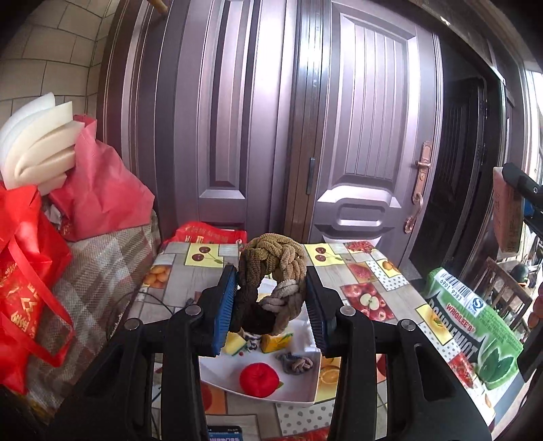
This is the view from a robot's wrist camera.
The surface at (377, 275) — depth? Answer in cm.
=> From where the picture was taken, the surface at (377, 275) is about 64.0 cm away.
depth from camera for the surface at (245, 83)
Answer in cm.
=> The depth of the surface at (245, 83) is 71.9 cm.
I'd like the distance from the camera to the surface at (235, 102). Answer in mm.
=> The z-distance from the camera to the surface at (235, 102) is 755 mm.
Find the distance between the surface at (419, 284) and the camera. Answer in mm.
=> The depth of the surface at (419, 284) is 1663 mm.
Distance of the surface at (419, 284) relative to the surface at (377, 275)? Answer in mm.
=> A string stretched from the surface at (377, 275) to the surface at (419, 284) would measure 1610 mm.
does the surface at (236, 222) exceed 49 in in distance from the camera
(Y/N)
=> N
